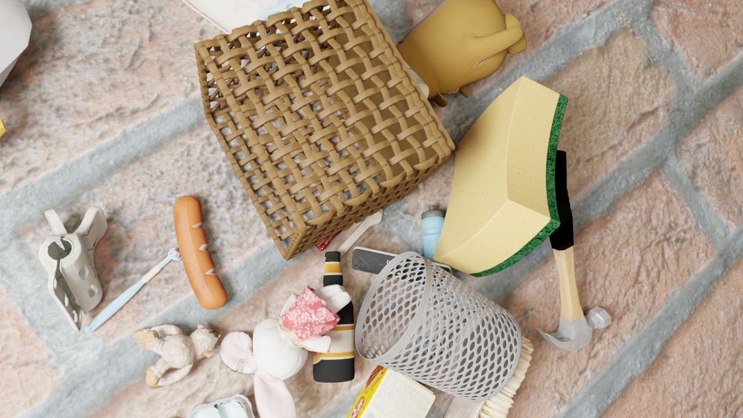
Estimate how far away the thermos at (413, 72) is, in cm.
80.1
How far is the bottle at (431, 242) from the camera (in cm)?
83.7
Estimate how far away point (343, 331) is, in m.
0.74
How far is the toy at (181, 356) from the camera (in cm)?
70.9
